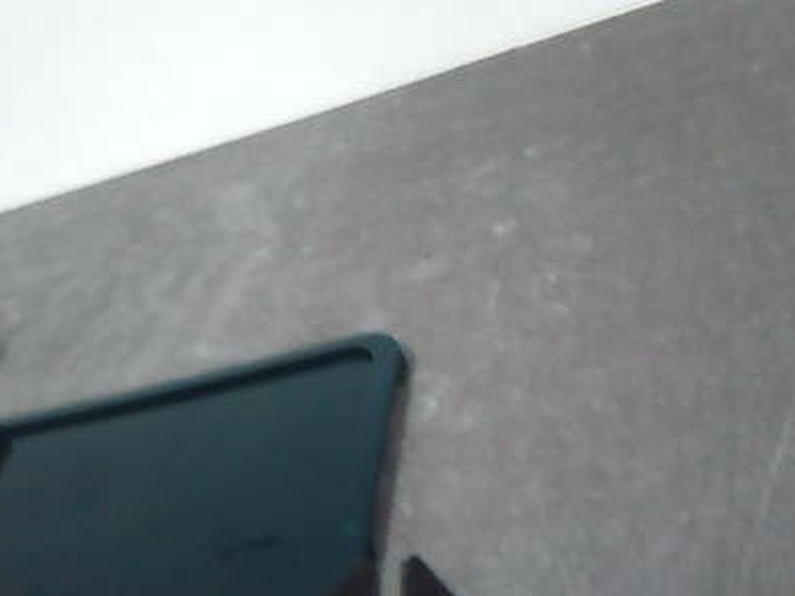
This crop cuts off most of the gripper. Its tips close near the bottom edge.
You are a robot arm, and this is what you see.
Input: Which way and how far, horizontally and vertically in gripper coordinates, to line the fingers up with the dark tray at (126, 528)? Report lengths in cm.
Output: 10.4 centimetres to the left and 11.9 centimetres down.
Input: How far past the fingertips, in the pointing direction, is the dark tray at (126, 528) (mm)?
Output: ~215 millimetres.
